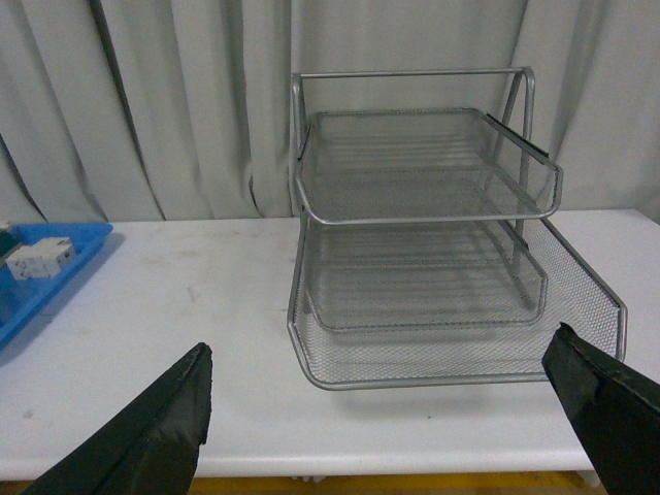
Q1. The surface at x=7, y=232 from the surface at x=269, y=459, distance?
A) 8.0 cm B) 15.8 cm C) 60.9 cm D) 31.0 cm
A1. C

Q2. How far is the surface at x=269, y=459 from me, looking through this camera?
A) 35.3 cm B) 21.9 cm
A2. A

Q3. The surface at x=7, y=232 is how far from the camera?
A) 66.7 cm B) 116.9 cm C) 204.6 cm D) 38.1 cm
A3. A

